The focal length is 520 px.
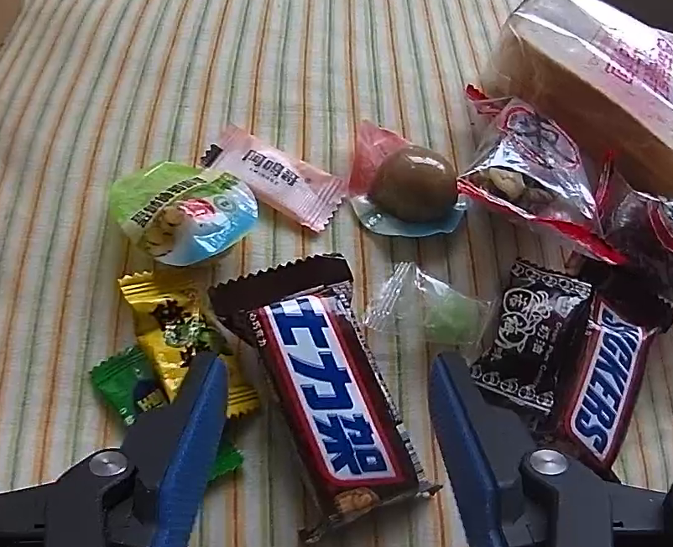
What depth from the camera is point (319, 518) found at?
0.126 metres

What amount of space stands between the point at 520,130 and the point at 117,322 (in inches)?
5.43

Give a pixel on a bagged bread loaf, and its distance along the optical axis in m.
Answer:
(616, 85), 0.160 m

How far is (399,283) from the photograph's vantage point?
0.155 meters

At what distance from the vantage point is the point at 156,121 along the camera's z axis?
172mm

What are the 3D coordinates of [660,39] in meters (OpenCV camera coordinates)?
(0.150, -0.104, 0.185)

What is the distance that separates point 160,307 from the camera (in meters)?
0.132

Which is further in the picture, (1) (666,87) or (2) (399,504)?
(1) (666,87)

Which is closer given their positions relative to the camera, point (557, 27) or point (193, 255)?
point (193, 255)

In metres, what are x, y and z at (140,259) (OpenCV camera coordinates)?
(-0.060, -0.004, 0.151)

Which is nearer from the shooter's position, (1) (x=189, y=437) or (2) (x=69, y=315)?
(1) (x=189, y=437)

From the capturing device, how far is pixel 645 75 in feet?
0.538

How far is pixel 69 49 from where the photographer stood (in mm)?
182

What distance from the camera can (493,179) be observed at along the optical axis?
0.140 m

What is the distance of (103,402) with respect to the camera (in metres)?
0.131

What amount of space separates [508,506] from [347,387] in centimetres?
5.5

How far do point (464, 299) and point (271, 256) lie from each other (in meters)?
0.059

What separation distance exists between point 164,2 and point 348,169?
0.121 meters
